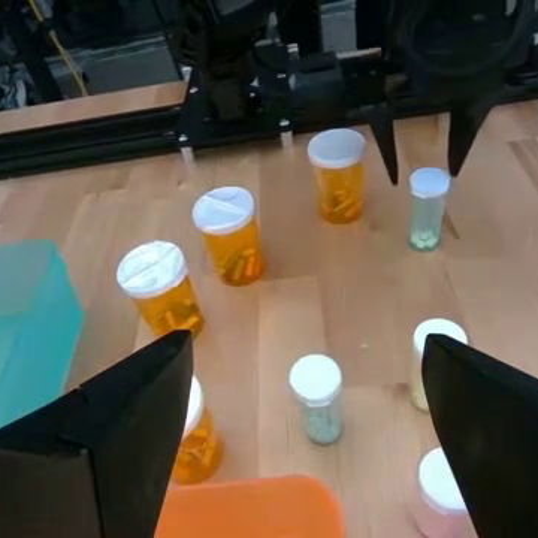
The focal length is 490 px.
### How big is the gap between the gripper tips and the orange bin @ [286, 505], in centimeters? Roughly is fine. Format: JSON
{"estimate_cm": 14}

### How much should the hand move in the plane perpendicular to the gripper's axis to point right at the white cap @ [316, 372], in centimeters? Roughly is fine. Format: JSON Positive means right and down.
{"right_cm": 2, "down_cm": 8}

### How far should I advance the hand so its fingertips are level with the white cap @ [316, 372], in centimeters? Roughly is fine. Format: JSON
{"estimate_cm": 13}

